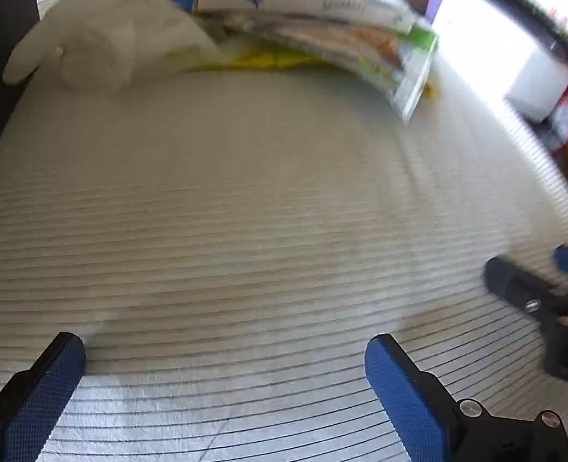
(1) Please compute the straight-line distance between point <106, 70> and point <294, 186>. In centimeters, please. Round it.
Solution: 14
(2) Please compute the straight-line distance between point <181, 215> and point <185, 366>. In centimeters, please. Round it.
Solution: 7
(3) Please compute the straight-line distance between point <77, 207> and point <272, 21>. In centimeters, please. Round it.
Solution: 20
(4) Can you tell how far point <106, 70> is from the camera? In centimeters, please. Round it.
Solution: 17
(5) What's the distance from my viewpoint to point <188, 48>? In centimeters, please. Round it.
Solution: 17
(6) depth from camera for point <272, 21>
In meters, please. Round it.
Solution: 0.22
